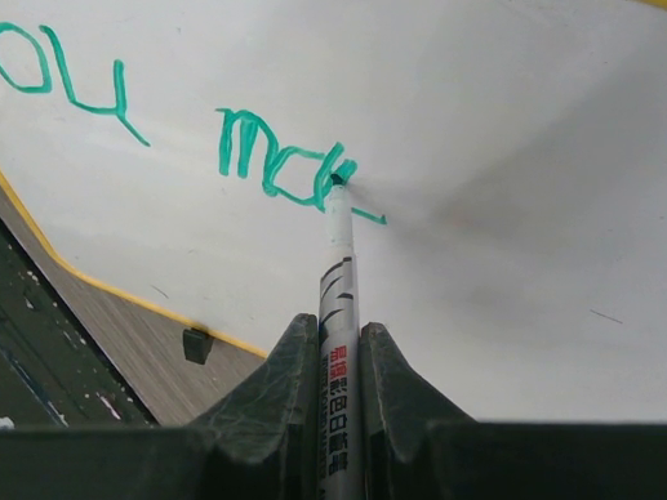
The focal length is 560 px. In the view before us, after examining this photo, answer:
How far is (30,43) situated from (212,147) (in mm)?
68

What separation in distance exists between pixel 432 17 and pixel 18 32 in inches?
5.64

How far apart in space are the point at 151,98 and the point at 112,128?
3.2 centimetres

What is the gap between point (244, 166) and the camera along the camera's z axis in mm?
196

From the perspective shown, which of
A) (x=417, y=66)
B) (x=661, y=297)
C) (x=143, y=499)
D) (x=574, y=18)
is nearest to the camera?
(x=143, y=499)

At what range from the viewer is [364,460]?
9.8cm

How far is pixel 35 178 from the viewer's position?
0.27 m

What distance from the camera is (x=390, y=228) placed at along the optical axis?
18.9 centimetres

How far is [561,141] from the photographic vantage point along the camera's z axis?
134mm

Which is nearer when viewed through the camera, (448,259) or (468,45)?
(468,45)

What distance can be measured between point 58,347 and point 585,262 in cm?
37.4

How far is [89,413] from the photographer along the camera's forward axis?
16.19 inches

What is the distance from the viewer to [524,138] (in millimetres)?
138

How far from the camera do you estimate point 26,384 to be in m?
0.42

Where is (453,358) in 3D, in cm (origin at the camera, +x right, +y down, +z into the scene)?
(5.4, 4.9, 24.6)

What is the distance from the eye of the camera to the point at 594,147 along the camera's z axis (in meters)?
0.13

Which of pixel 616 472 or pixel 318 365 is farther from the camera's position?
pixel 318 365

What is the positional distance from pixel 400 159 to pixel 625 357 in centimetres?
11.1

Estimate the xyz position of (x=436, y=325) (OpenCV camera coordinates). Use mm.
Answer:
(43, 31, 228)

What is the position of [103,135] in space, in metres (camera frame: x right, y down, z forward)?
(-0.087, -0.044, 0.217)

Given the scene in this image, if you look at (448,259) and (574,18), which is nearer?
(574,18)

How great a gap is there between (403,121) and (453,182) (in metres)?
0.02

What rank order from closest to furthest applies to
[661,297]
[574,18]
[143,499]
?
[143,499] → [574,18] → [661,297]
